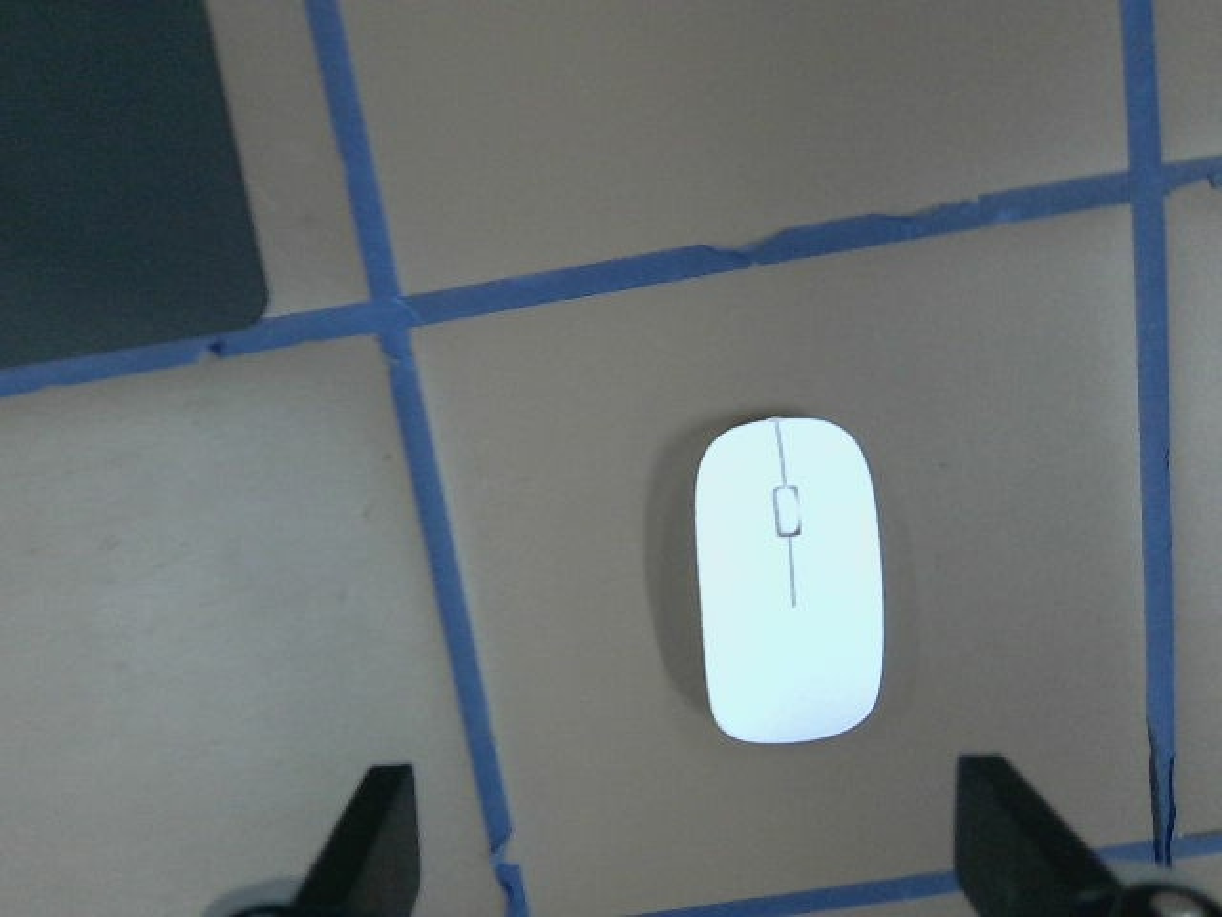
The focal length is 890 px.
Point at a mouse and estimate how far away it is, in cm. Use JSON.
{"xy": [787, 511], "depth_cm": 28.6}
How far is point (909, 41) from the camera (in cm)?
26.6
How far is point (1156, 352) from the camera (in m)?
0.288
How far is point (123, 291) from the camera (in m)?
0.284
